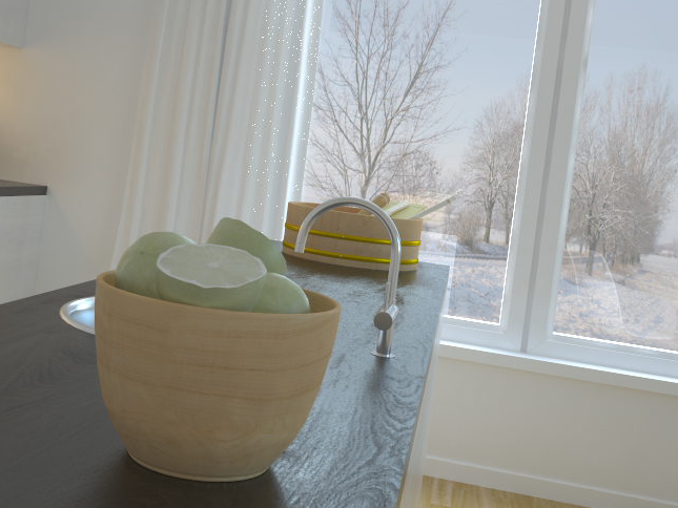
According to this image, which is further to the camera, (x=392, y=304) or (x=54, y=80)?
(x=54, y=80)

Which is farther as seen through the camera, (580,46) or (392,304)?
(580,46)

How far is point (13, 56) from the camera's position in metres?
4.04

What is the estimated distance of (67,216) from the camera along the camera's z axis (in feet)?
13.3

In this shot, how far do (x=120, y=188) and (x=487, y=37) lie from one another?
170 centimetres

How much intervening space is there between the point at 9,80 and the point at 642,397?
9.77 feet

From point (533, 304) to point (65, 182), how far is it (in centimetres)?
207

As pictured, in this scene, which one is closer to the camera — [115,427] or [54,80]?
[115,427]

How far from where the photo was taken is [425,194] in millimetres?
3929

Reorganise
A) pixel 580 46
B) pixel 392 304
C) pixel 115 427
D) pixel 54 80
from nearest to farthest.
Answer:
1. pixel 115 427
2. pixel 392 304
3. pixel 580 46
4. pixel 54 80

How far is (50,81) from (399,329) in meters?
2.95

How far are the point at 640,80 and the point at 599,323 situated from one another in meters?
0.99

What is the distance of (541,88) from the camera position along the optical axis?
3800mm

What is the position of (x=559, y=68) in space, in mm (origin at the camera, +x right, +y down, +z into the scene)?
(901, -760, 3835)

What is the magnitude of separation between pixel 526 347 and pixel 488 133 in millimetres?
893

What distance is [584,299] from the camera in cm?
388

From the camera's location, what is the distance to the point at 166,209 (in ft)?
12.7

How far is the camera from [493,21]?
3834 mm

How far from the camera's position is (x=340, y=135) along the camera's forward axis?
396 cm

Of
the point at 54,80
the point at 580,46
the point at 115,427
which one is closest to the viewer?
the point at 115,427

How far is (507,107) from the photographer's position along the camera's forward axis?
12.7 ft

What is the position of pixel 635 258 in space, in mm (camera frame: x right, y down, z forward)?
(1177, 12, 3840)

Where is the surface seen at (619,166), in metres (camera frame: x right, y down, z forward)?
(1.12, -0.36, 3.82)
